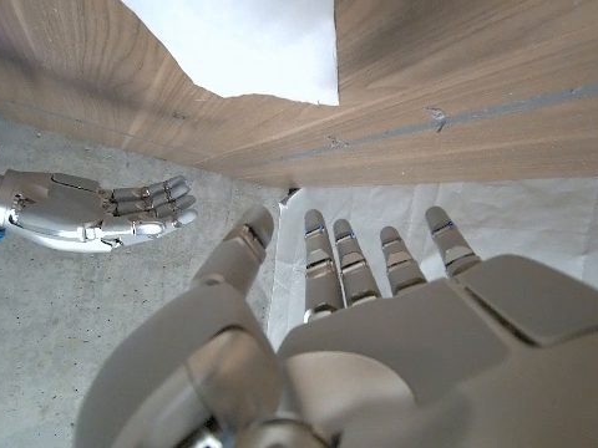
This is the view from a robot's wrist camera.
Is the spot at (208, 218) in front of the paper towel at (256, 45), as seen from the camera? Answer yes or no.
no
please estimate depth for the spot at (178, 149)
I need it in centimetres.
71.1 cm
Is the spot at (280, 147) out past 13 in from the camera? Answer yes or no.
yes
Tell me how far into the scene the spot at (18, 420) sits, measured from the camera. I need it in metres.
0.732 m
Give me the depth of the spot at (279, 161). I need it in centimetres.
63.9 cm
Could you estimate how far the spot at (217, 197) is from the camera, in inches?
38.9 in
